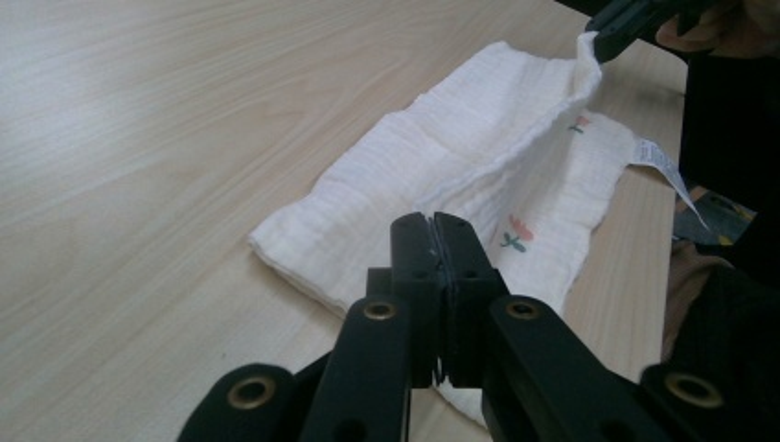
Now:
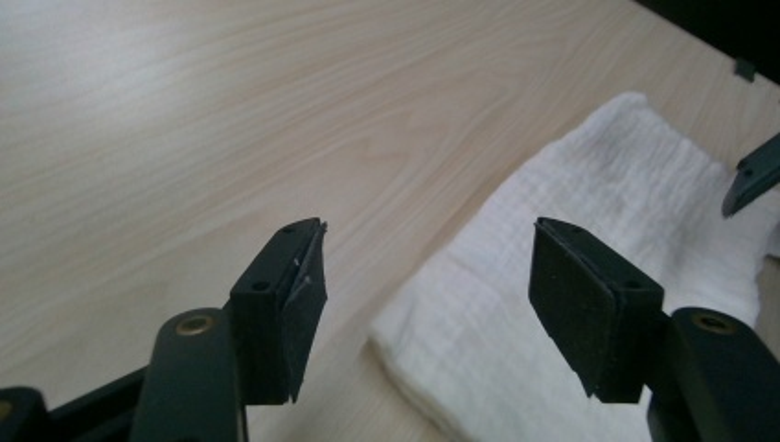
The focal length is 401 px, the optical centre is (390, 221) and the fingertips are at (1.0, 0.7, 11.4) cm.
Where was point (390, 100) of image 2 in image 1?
[287, 71]
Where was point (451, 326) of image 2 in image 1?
[321, 223]
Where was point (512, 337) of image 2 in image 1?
[380, 230]
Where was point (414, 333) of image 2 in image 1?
[285, 233]
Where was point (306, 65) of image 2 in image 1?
[208, 49]
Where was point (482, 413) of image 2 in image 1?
[347, 283]
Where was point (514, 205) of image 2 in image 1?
[384, 135]
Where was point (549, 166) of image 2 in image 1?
[418, 106]
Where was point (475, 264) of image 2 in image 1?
[346, 176]
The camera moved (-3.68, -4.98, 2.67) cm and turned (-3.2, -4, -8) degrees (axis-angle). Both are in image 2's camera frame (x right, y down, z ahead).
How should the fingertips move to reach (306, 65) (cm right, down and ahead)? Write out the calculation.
Match in image 1: (208, 49)
Lens distortion: small
Without the rotation = (208, 49) rotated by (3.2, 4, 8) degrees = (263, 5)
Shift in y = 5 - 65 = -60 px
Pixels from centre = 5 - 221 = -216 px
Depth = (focal length * move down - pixels from centre * move ahead) / shift = (401 * (-4.98) - (-216) * 2.67) / (-60) = (-1996.98 - (-576.72)) / (-60) = -1420.26 / (-60) = 23.7 cm
Right of the camera = (x - centre x) * depth / focal length = (306 - 390) * 23.7 / 401 = -5.0 cm
Down from the camera = (y - centre y) * depth / focal length = (65 - 221) * 23.7 / 401 = -9.2 cm
From the fingertips = (right, down, depth) - fingertips = (-5.0, -9.2, 23.7) - (1.0, 0.7, 11.4) = (-6.0, -9.9, 12.3) cm
Between the fingers? no
